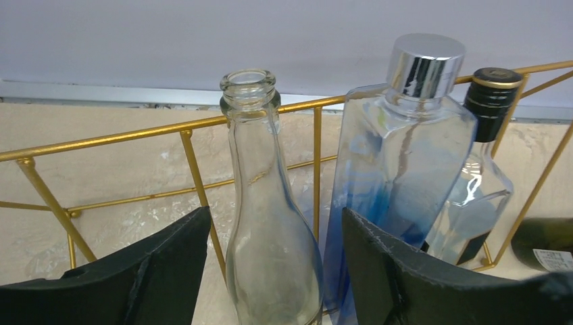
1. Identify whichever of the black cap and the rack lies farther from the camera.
The black cap.
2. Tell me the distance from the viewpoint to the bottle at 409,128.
Approx. 15.3 cm.
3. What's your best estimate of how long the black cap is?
Approx. 5.1 cm.
